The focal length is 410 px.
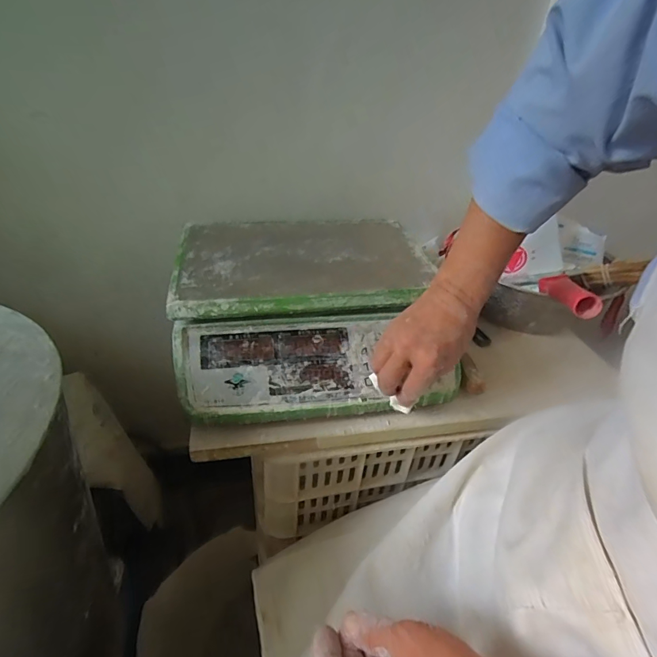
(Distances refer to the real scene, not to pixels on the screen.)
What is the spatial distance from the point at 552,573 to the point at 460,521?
127mm

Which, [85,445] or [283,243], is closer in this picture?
[283,243]

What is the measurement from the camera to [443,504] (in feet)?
1.314

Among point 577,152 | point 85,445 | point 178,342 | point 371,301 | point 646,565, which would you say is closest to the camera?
point 646,565

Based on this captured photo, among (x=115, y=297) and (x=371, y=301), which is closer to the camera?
(x=371, y=301)

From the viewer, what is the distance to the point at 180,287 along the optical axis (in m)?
0.449

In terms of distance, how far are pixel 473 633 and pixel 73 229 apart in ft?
2.301

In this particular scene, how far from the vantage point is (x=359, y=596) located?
14.65 inches

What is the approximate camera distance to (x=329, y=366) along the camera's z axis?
0.445m

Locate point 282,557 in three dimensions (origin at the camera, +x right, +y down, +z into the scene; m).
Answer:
(-0.053, 0.265, 0.473)

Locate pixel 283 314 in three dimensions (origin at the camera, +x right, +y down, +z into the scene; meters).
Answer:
(-0.049, -0.015, 0.447)

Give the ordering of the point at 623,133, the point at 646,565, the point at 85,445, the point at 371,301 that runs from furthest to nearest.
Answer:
the point at 85,445 > the point at 371,301 > the point at 623,133 > the point at 646,565

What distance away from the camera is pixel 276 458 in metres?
0.436

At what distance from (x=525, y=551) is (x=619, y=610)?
0.066 metres

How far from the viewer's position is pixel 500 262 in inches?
14.90

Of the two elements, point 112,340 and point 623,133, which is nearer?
point 623,133

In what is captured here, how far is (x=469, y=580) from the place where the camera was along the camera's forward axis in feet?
1.140

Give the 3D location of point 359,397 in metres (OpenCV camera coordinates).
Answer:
(0.034, 0.074, 0.438)

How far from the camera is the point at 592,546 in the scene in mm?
260

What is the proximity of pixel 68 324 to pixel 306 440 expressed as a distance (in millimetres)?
537

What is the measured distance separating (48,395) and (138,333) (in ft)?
1.761

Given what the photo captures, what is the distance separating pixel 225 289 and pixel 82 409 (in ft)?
1.233

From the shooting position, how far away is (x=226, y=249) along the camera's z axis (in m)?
0.527
